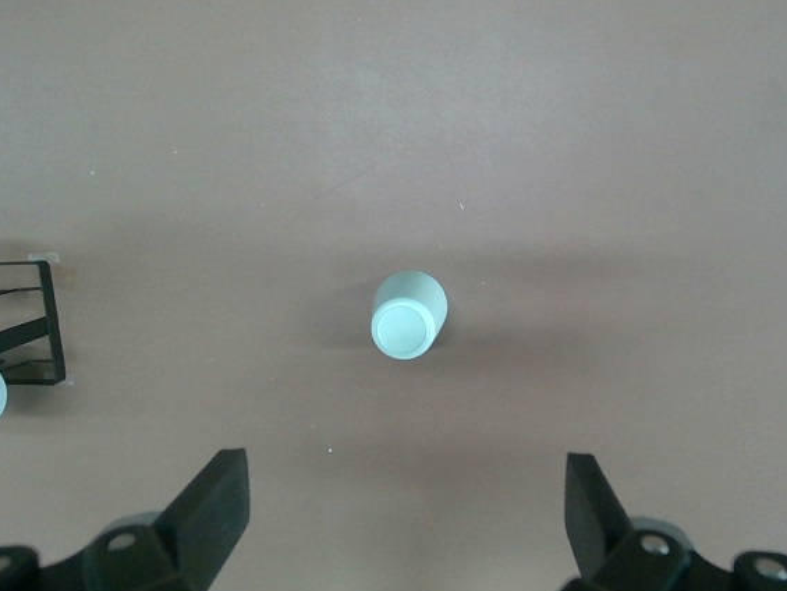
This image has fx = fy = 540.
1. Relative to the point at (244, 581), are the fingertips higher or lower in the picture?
Higher.
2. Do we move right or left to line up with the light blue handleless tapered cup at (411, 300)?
Left.
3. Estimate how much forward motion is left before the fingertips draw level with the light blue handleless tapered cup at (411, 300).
Approx. 30.4 cm.
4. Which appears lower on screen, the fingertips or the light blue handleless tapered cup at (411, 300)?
The fingertips.
